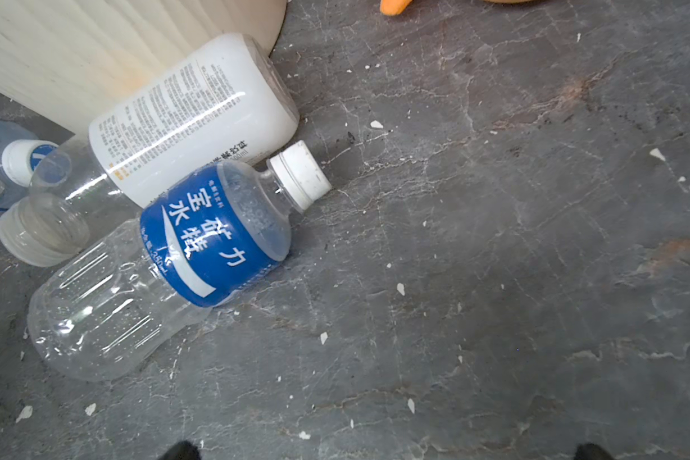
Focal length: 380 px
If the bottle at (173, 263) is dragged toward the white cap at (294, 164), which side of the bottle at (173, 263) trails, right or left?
left
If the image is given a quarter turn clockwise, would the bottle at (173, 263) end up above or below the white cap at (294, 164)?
above
